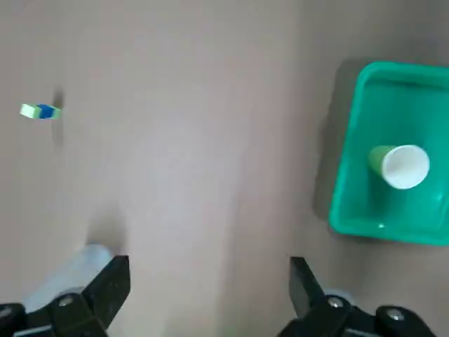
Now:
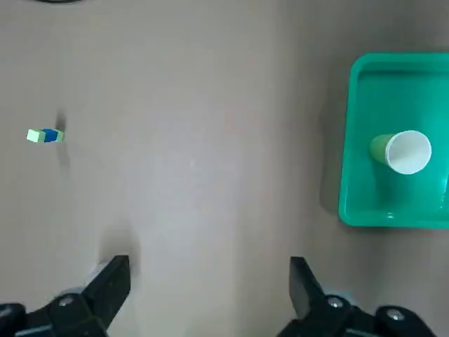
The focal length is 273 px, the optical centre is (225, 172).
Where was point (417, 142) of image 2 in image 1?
[415, 157]
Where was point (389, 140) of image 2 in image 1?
[388, 152]
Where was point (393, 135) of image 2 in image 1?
[392, 148]
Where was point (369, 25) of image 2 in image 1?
[381, 33]
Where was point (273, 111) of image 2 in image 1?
[275, 111]
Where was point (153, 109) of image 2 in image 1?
[154, 96]
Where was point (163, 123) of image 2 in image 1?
[162, 111]
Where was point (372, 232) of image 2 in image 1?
[360, 242]
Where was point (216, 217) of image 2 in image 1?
[207, 211]
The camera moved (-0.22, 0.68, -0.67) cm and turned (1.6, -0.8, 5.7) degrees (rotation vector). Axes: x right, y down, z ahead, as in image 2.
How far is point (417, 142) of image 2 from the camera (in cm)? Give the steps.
In image 1: (415, 157)
Lens distortion: small
Without the rotation = (415, 157) rotated by (-1.6, 0.8, -5.7) degrees = (418, 145)
Parallax in y = 145 - 142 = 3 px, too small to triangulate
Estimated depth: about 45.4 cm
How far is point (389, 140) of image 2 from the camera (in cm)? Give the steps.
In image 1: (388, 152)
Lens distortion: small
Without the rotation = (388, 152) rotated by (-1.6, 0.8, -5.7) degrees = (390, 143)
Parallax in y = 143 - 140 = 3 px, too small to triangulate
Estimated depth: about 45.8 cm
